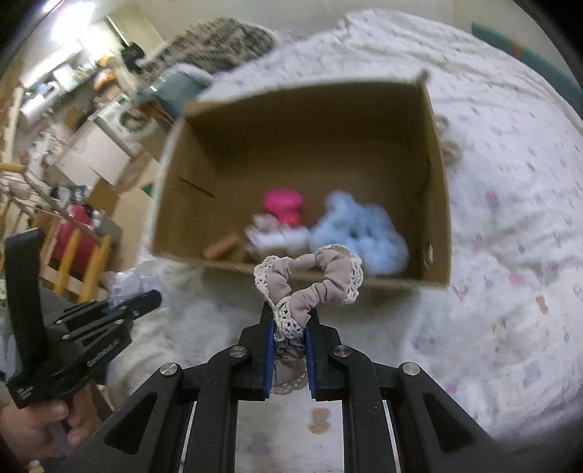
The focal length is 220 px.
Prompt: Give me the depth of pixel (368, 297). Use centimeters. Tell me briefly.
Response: Pixel (368, 297) has a depth from the camera of 22.9 cm.

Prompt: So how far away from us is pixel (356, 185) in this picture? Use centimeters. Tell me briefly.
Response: The camera is separated from pixel (356, 185) by 26.8 cm.

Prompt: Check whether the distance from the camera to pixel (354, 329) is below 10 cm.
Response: nope

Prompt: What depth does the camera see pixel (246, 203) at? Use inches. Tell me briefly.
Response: In this image, the depth of pixel (246, 203) is roughly 12.5 in.

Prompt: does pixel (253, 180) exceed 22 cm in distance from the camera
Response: yep

